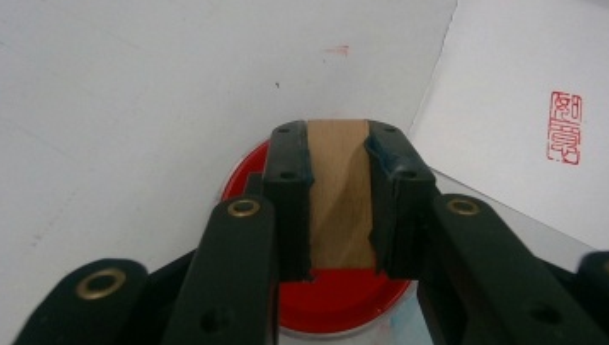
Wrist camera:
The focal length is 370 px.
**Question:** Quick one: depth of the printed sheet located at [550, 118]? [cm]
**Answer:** 15 centimetres from the camera.

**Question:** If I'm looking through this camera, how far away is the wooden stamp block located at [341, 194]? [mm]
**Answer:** It's roughly 97 millimetres from the lens.

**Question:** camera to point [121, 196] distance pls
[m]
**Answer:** It's roughly 0.16 metres from the lens.

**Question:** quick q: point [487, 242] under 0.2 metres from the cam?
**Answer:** Yep.

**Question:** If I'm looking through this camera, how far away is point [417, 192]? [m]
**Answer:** It's 0.08 metres away.

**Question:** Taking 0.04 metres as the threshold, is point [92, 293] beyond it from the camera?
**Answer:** Yep.

